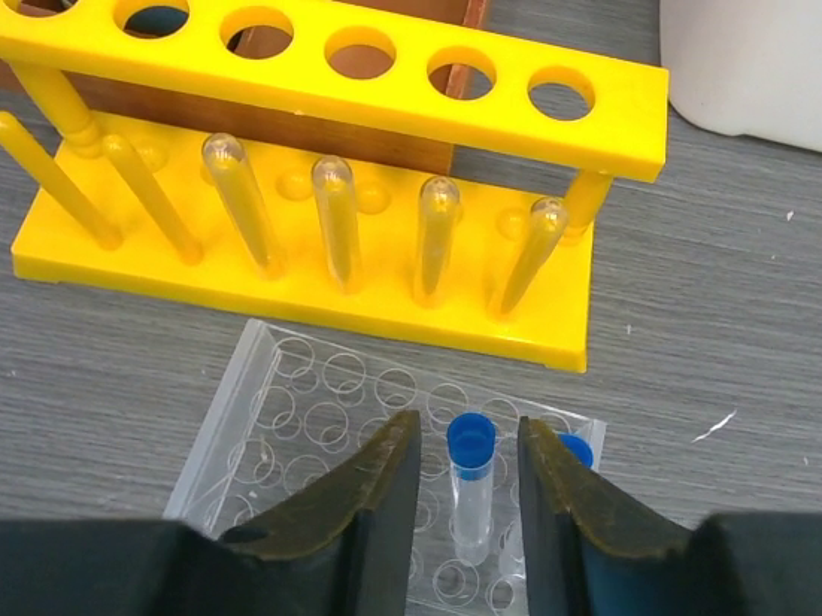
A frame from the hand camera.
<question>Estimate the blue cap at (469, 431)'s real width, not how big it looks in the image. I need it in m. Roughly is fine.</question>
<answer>0.01 m</answer>
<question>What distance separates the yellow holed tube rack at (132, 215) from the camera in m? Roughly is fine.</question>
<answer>0.23 m</answer>
